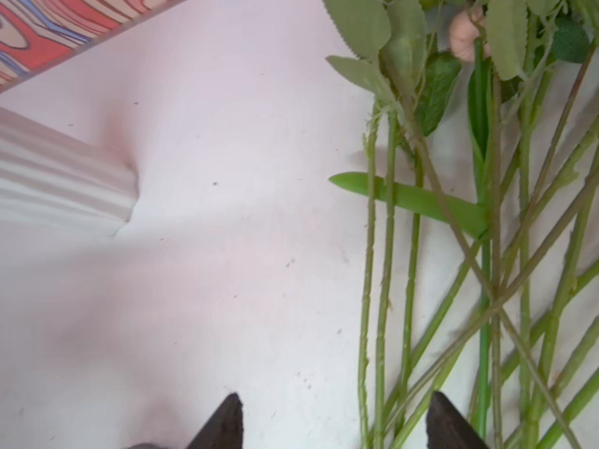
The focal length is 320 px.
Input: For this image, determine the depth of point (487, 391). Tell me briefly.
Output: Looks like 17.0cm.
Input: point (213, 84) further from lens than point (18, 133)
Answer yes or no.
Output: yes
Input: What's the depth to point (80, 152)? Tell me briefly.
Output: 30.4cm, roughly.
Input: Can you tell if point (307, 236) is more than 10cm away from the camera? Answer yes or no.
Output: yes
